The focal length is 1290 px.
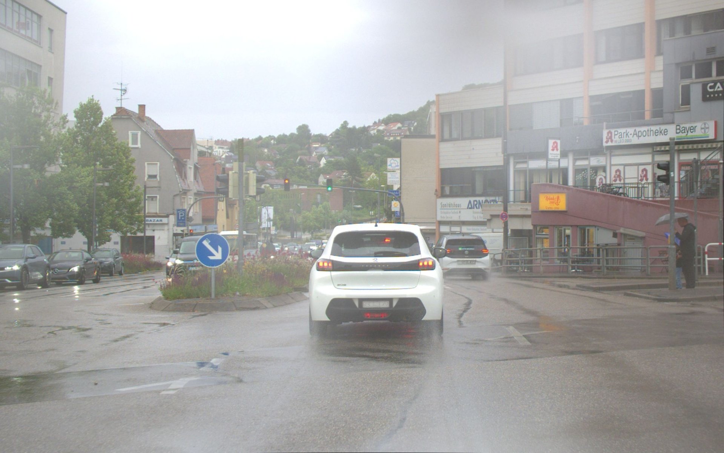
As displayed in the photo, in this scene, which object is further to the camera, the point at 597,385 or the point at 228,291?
the point at 228,291

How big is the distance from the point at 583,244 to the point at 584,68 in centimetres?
2684

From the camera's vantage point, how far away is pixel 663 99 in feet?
229

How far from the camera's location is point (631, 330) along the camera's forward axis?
56.6ft

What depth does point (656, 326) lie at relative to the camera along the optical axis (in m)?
17.7

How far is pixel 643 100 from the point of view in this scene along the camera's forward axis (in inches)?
2816

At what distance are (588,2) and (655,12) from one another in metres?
6.10

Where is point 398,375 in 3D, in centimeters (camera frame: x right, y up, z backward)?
(37, -145, -1231)

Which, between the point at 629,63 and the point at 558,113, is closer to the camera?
the point at 629,63

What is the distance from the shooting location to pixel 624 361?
1330 cm

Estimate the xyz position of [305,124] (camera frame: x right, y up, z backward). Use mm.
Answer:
(-947, 1679, -22446)

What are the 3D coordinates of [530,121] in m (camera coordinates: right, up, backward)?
(10.53, 6.11, -79.59)

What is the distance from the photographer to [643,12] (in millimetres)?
71554

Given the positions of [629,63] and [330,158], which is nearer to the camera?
[330,158]

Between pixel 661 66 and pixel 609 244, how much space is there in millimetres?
23698

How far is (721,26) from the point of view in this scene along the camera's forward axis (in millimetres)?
67721

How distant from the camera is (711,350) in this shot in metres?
14.5

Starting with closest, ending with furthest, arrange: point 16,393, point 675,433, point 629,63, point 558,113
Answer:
point 675,433 → point 16,393 → point 629,63 → point 558,113

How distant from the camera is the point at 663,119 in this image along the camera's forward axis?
203 ft

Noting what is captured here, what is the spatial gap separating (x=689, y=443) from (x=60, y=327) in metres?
12.2

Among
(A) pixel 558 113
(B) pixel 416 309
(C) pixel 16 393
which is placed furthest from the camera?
(A) pixel 558 113

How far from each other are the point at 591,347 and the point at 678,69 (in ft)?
158

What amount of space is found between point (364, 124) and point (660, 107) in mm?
50342
